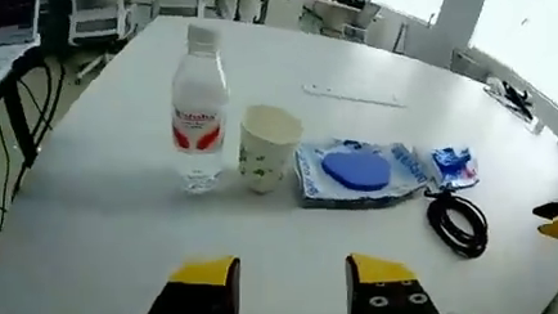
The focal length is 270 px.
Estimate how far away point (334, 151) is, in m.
0.407
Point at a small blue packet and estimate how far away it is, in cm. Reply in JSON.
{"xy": [453, 165], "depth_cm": 43.5}
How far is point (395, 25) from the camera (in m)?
3.448
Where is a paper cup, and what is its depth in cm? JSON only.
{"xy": [268, 146], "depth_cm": 26.3}
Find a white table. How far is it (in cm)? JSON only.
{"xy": [298, 270], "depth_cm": 23.8}
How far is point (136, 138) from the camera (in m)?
0.331
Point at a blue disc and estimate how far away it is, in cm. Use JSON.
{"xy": [355, 170], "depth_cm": 36.7}
